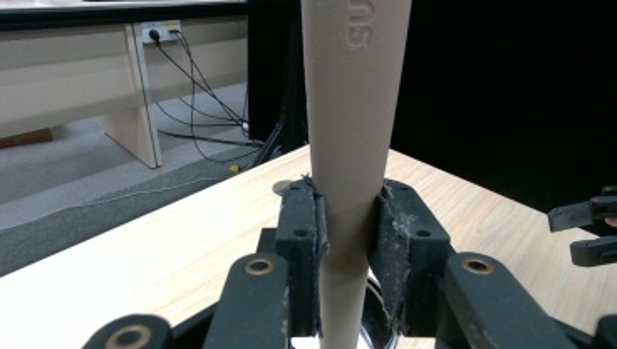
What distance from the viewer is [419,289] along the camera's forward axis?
78mm

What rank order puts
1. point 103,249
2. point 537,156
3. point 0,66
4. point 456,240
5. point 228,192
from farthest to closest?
1. point 0,66
2. point 537,156
3. point 228,192
4. point 456,240
5. point 103,249

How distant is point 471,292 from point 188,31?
184.7 centimetres

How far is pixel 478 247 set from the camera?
49.1cm

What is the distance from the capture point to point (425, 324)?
8.1cm

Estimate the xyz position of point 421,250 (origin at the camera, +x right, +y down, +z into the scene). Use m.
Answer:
(0.024, 0.016, 0.075)

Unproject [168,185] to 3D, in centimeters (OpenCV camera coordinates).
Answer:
(-65.6, 5.2, 172.0)

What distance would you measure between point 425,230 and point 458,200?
1.815 feet

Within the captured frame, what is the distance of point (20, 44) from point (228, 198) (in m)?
1.227

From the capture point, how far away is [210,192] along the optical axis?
22.13 inches

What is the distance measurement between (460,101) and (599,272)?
0.703m

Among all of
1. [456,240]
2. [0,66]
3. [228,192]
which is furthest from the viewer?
[0,66]

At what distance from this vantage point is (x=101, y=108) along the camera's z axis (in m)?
1.552

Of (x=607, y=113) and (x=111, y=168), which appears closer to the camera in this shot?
(x=607, y=113)

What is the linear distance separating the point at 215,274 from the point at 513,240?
41.0 cm

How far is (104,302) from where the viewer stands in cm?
37.5

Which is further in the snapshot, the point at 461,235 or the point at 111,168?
the point at 111,168

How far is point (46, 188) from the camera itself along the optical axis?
163.7 cm

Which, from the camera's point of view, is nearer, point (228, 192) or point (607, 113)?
point (228, 192)

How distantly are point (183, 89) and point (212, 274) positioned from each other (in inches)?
61.31

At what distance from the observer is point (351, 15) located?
2.76 inches

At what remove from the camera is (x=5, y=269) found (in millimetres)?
1235

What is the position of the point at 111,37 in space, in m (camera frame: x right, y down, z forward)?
(-0.782, -0.543, 1.468)
